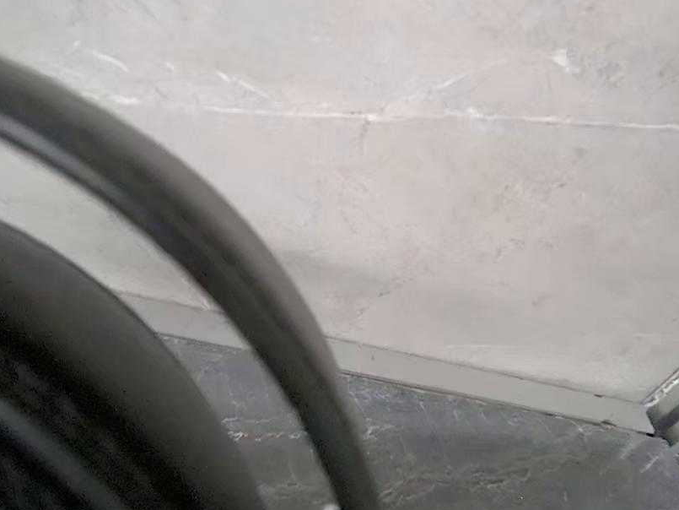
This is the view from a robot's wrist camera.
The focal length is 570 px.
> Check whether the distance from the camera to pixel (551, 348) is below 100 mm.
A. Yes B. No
B. No
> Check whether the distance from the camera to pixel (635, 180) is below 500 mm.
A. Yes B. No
A. Yes
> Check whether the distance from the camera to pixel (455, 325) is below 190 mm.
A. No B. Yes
A. No
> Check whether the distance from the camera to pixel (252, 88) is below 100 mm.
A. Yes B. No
B. No
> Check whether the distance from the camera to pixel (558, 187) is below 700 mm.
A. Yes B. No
A. Yes
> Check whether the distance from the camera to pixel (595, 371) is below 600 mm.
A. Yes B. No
A. Yes
